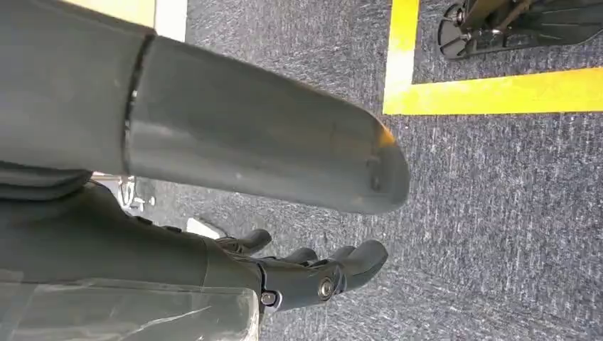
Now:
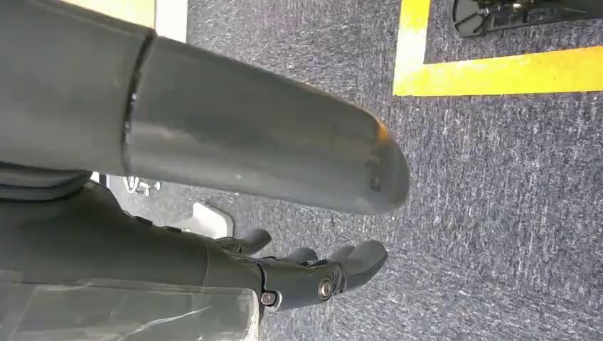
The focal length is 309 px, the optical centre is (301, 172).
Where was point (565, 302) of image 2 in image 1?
[553, 318]
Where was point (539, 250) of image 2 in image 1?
[526, 266]
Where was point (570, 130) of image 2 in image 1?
[551, 148]
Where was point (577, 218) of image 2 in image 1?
[561, 234]
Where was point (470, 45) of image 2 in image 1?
[455, 67]
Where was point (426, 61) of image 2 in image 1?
[414, 81]
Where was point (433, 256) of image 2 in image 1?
[424, 271]
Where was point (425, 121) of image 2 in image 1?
[414, 138]
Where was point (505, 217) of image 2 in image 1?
[493, 232]
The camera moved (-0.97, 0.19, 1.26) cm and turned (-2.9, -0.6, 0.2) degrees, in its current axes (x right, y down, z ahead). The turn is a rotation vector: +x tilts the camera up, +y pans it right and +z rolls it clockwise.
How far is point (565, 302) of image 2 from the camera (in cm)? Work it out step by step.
In image 1: (553, 318)
Lens distortion: small
Without the rotation = (553, 318) rotated by (2.9, 0.6, -0.2) degrees = (553, 300)
Disparity in x = 553 − 565 = -12 px
Pixels from centre = 553 − 301 = 252 px
Depth = (focal length × move right − pixels from centre × move ahead) / disparity = (309 × (-0.97) − 252 × 1.26) / (-12) = (-299.73 − 317.52) / (-12) = -617.25 / (-12) = 51.4 cm
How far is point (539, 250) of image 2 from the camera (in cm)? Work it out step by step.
In image 1: (526, 266)
Lens distortion: small
Without the rotation = (526, 266) rotated by (2.9, 0.6, -0.2) degrees = (528, 249)
Disparity in x = 528 − 539 = -11 px
Pixels from centre = 528 − 301 = 227 px
Depth = (focal length × move right − pixels from centre × move ahead) / disparity = (309 × (-0.97) − 227 × 1.26) / (-11) = (-299.73 − 286.02) / (-11) = -585.75 / (-11) = 53.2 cm
